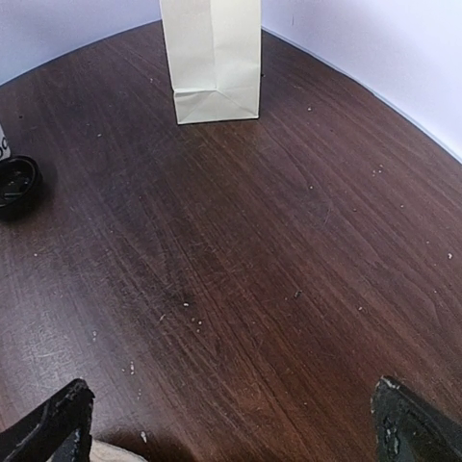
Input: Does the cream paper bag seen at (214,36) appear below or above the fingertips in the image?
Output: above
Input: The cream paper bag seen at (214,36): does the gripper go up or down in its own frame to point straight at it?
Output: up
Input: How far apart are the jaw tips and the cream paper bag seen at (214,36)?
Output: 14.2 inches
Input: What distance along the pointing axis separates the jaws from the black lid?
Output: 11.3 inches
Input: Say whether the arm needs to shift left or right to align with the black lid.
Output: left
